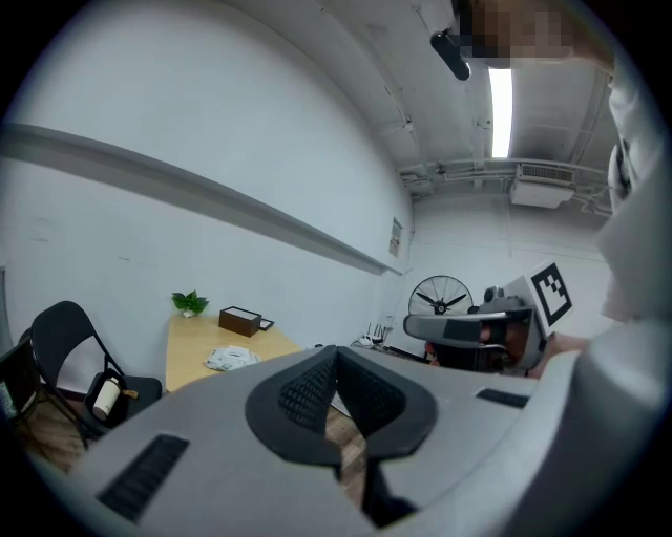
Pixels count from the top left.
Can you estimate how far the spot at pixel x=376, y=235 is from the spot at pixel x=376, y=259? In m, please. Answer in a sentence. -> Going straight from the spot at pixel x=376, y=259 to the spot at pixel x=376, y=235 covers 0.3 m.
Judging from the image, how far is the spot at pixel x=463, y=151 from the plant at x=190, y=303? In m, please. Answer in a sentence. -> Between the spot at pixel x=463, y=151 and the plant at x=190, y=303, the distance is 3.4 m.
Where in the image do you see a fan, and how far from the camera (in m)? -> x=439, y=296, 1.8 m
